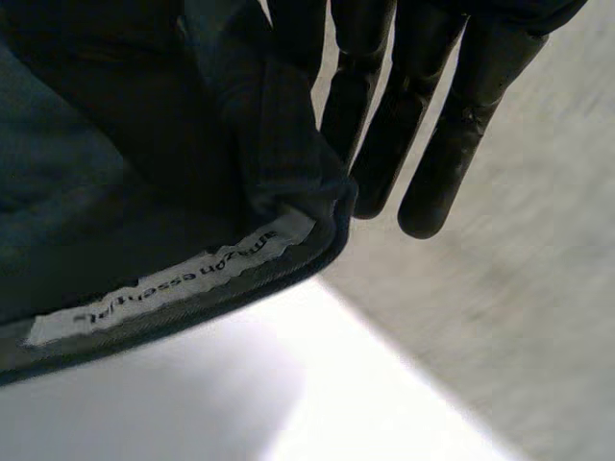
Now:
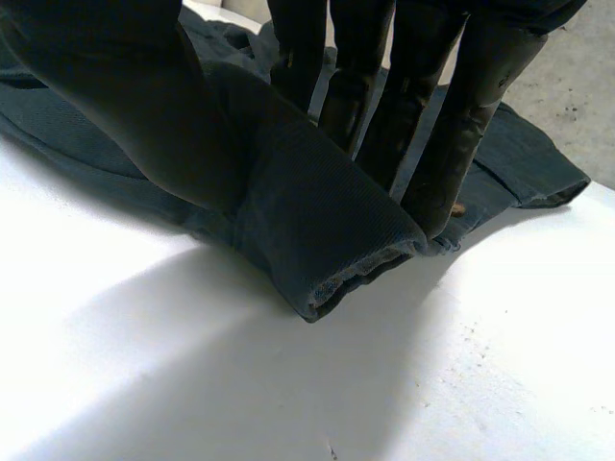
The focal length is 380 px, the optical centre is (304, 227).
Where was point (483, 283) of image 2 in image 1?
out of view
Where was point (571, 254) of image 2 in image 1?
out of view
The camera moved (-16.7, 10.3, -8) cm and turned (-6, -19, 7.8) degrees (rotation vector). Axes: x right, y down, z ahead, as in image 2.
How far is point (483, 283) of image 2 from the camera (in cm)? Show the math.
In image 1: out of view, so can't triangulate
Estimated depth ≈ 18.6 cm
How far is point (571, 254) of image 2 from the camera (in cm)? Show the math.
In image 1: out of view, so can't triangulate
Estimated depth ≈ 24.9 cm
